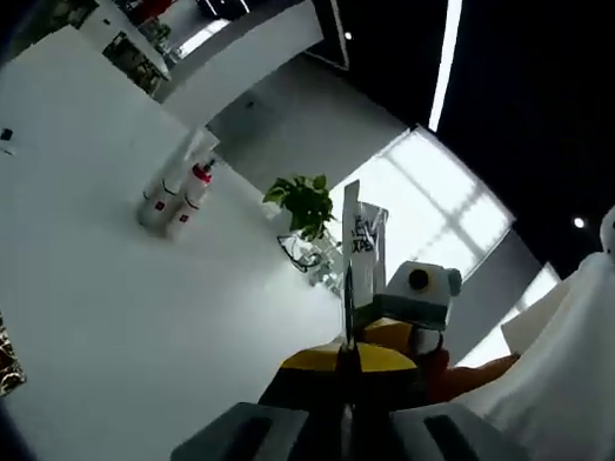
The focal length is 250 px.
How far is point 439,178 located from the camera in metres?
2.484

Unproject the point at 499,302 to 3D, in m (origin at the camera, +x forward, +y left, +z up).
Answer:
(1.993, -2.012, -0.796)

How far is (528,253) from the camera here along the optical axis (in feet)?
6.587

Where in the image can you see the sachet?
(354, 255)

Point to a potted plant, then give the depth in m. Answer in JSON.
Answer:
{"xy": [301, 200], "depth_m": 1.229}

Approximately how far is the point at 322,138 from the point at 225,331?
283.8 cm

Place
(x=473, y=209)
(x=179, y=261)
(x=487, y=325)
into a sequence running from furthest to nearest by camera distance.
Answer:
(x=473, y=209) > (x=487, y=325) > (x=179, y=261)

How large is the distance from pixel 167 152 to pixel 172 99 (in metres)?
2.124

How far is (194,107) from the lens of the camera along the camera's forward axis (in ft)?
7.792

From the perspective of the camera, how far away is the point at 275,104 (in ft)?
10.356

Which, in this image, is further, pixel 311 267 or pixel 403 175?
pixel 403 175

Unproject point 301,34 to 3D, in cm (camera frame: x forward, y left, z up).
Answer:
(231.5, 17.6, 234.1)

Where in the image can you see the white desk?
[87,285]

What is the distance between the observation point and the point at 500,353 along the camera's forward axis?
185.0cm

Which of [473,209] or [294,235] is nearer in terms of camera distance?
[294,235]

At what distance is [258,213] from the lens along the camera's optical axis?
4.007 ft

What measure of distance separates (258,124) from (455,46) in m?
2.586

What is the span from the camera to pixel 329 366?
84mm

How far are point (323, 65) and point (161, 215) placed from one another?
12.452 feet

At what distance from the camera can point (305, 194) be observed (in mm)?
1234
